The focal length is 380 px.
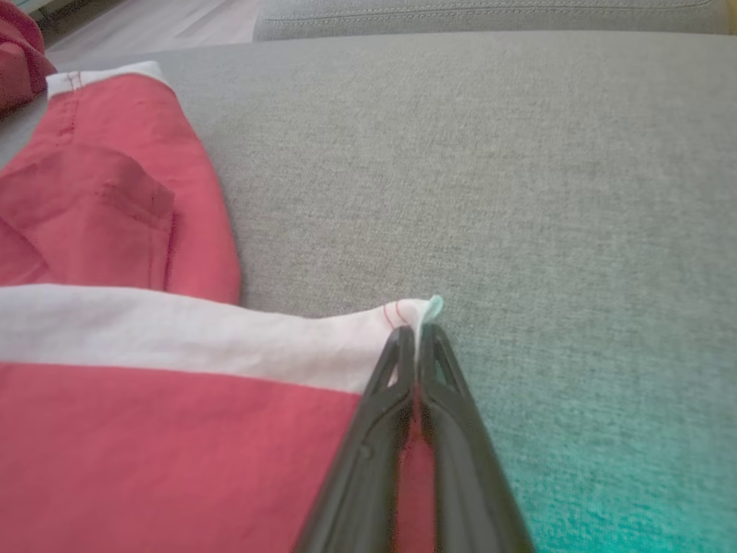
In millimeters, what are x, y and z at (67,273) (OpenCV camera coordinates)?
(-85, -1, 115)

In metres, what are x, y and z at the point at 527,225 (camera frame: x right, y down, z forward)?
(0.052, -0.017, 0.121)

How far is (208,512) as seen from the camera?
3.04 inches

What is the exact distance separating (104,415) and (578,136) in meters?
0.178

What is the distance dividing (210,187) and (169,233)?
0.028 m

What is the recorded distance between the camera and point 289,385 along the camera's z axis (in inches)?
3.62

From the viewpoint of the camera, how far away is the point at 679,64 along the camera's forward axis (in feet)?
0.568

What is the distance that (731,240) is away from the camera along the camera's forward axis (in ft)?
0.333

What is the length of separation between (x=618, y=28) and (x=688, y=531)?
452 millimetres

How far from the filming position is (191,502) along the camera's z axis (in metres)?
0.079

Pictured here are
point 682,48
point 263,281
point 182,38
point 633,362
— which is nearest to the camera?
point 633,362

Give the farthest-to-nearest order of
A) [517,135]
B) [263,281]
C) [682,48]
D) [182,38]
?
[182,38] → [682,48] → [517,135] → [263,281]

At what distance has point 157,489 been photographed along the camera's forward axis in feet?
0.268

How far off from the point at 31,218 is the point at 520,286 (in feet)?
0.517

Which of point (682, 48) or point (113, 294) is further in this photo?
point (682, 48)

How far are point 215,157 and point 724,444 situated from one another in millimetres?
211

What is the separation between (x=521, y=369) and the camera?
0.093 metres

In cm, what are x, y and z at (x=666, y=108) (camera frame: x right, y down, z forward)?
(12.4, -7.1, 14.8)

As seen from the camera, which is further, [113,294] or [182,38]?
[182,38]

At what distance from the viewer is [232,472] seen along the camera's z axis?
0.266 feet

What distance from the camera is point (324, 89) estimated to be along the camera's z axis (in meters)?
0.215

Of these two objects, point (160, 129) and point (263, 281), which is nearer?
point (263, 281)

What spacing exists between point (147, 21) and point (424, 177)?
89.51 inches
